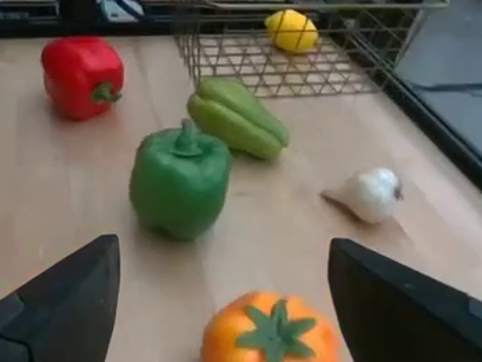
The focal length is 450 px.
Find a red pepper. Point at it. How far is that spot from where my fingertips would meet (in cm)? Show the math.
Where the fingertips would meet: at (229, 254), depth: about 10.9 cm
Red pepper: at (82, 64), depth: about 42.5 cm
Forward = object depth - fingertip depth = 42.5 - 10.9 = 31.6 cm
Right of the fingertips: about -10.9 cm
Down from the fingertips: about -12.6 cm
Distance = sqrt(forward^2 + right^2 + down^2) = sqrt(31.6^2 + (-10.9)^2 + (-12.6)^2) = 35.7 cm
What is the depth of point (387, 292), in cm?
7.9
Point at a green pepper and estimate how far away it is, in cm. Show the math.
Location: (184, 159)
Edges: (167, 233), (192, 123)
Size in pixels = sqrt((192 - 167)^2 + (233 - 123)^2) = 113 px
Actual size: about 8.5 cm
Distance = focal length * actual size / size in pixels = 450 * 8.5 / 113 = 33.8 cm
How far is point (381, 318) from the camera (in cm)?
8.1
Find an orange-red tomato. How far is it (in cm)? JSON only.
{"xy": [270, 350], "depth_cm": 23.7}
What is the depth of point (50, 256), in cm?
33.8
